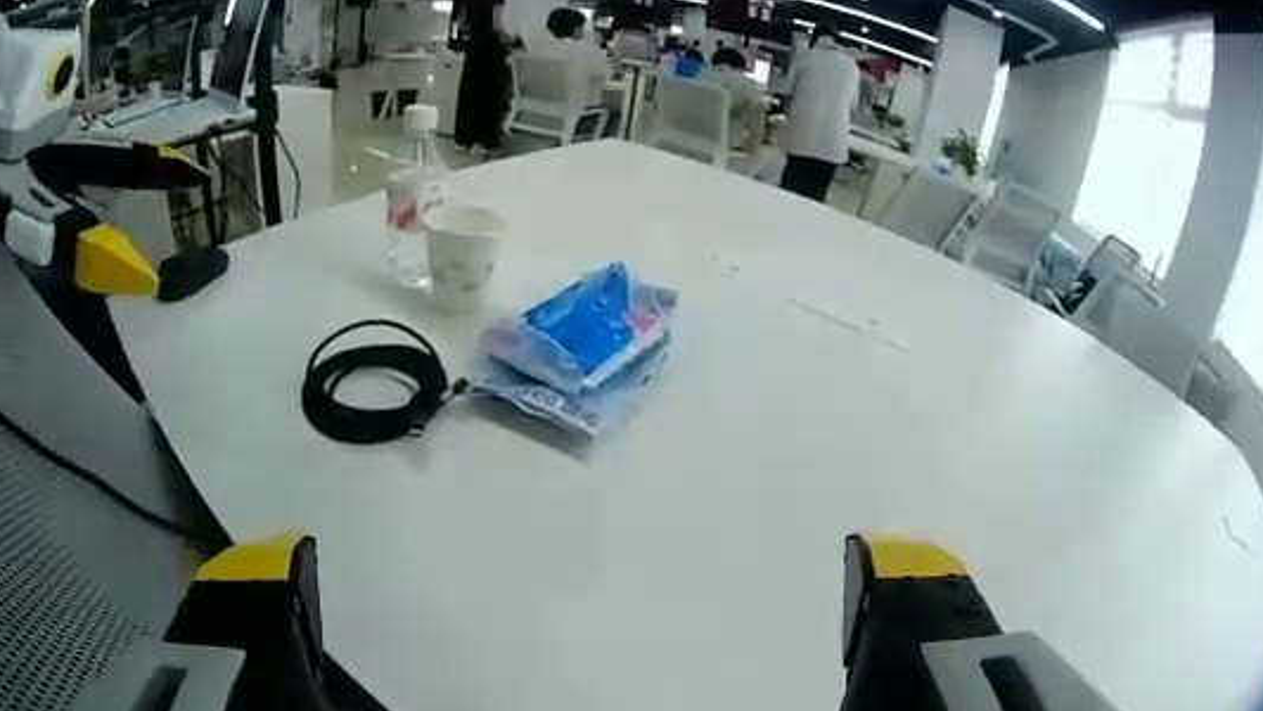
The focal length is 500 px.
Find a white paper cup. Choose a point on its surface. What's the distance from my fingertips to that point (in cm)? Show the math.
Where the fingertips would meet: pixel (619, 532), depth ≈ 12.8 cm
White paper cup: pixel (465, 235), depth ≈ 40.6 cm
Forward = object depth - fingertip depth = 40.6 - 12.8 = 27.8 cm
Right of the fingertips ≈ -10.5 cm
Down from the fingertips ≈ -13.2 cm
Total distance = √(forward² + right² + down²) = √(27.8² + (-10.5)² + (-13.2)²) = 32.5 cm
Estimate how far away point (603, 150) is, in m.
1.10
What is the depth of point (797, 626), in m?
0.23
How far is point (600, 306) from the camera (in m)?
0.40
